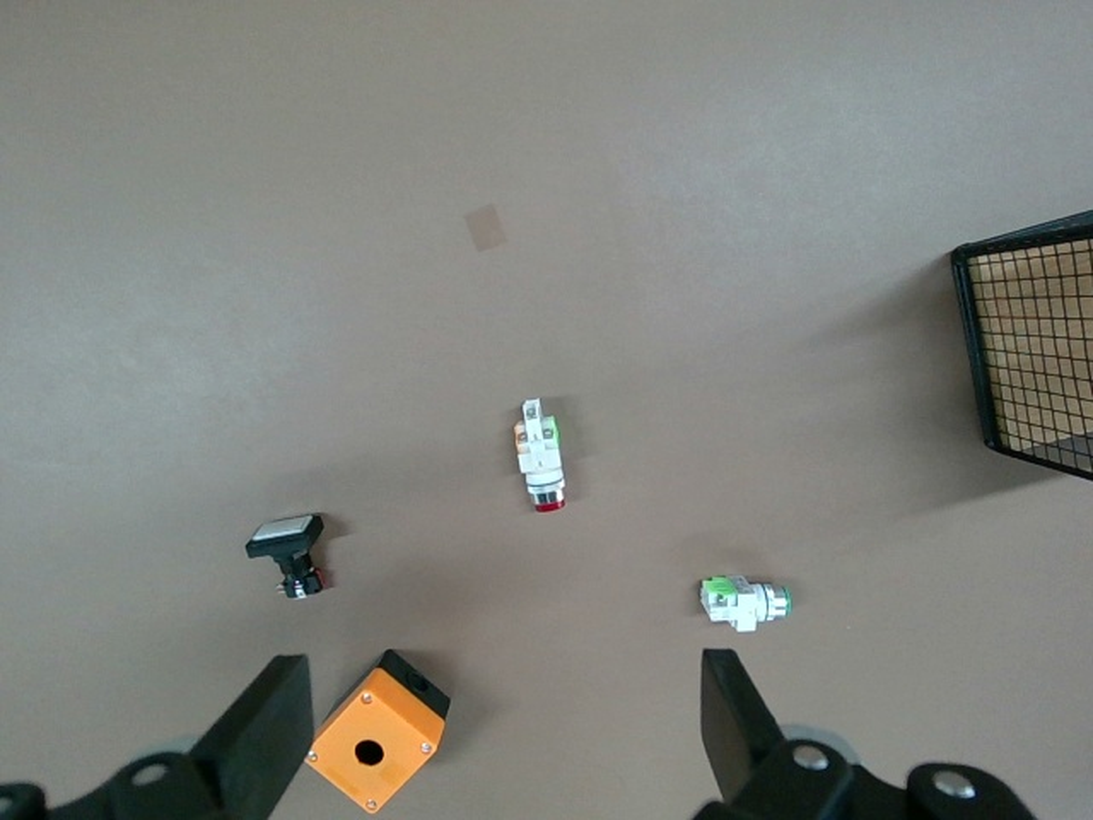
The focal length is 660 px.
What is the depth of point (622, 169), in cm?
48.3
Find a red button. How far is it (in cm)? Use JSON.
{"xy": [542, 458], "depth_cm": 48.1}
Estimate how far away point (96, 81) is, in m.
0.479
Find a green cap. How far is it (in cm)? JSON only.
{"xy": [788, 600], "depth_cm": 50.5}
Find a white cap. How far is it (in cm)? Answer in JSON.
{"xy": [286, 530], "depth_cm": 50.5}
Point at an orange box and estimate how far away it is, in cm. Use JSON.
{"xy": [378, 733], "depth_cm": 48.7}
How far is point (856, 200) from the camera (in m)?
0.483
